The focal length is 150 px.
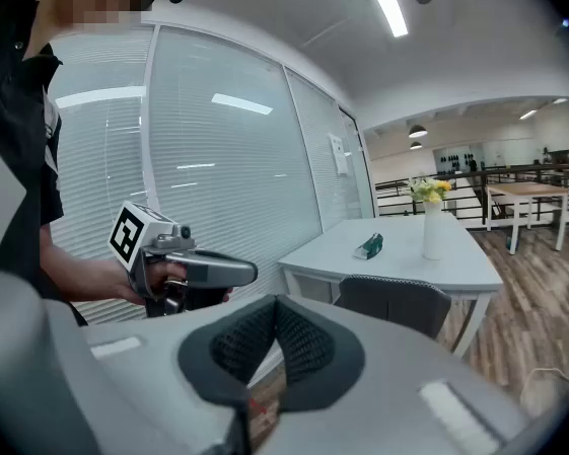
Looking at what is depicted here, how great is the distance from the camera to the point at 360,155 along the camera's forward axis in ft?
7.79

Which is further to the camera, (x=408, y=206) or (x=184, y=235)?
(x=408, y=206)

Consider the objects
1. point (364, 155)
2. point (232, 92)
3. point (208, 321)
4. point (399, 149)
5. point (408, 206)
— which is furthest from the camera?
point (399, 149)

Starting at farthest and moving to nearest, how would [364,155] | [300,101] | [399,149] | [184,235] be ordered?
[399,149]
[364,155]
[300,101]
[184,235]

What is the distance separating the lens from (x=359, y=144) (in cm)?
242.3

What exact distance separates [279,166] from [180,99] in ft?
2.32

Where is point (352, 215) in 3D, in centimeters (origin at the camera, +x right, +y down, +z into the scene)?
(83.8, -14.4, 180.2)

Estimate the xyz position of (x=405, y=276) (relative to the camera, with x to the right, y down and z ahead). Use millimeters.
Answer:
(441, 182, 471)

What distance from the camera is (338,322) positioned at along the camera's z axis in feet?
0.21

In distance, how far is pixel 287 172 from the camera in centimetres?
103.3

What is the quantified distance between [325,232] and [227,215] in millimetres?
852

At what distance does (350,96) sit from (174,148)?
3413 mm

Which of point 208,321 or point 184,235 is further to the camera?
point 184,235

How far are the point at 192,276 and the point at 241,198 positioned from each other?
0.69m

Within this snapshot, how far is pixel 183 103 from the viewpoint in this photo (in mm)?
537

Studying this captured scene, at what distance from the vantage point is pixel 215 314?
2.71 inches

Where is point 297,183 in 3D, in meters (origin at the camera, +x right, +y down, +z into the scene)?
(0.099, -0.322, 1.100)

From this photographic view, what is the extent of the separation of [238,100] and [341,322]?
1.13 meters

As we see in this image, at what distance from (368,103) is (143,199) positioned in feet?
11.66

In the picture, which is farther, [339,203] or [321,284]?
[339,203]

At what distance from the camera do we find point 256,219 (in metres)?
0.85

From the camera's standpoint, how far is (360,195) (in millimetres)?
2087

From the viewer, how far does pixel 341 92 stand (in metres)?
2.00
